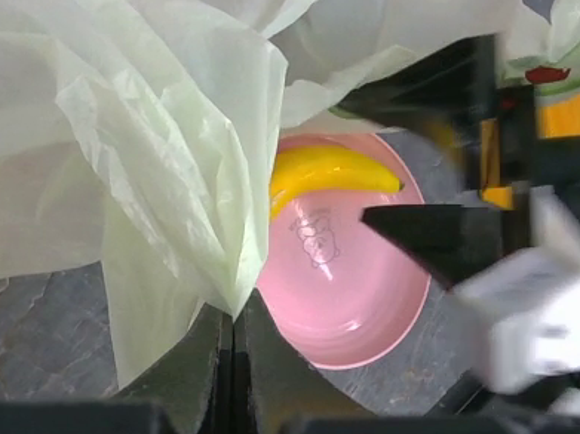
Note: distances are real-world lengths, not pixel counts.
Query: Point (261, 314) and point (208, 283): distance? Don't use digits.
Result: Eighteen millimetres.
Query: what depth is point (52, 353) at
Don't use digits.
Result: Three hundred sixty-one millimetres.
Query: depth from camera for point (463, 131)
Don't use digits.
Result: Two hundred seventy-four millimetres.
